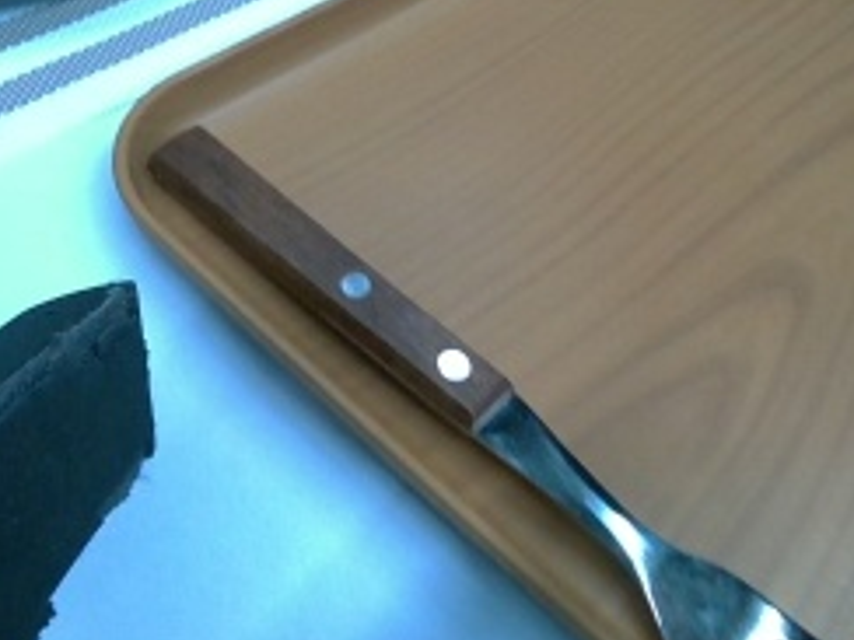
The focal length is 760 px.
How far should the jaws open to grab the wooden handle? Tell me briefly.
My estimate is 0.6 inches.
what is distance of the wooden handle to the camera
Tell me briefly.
6.9 inches, roughly.
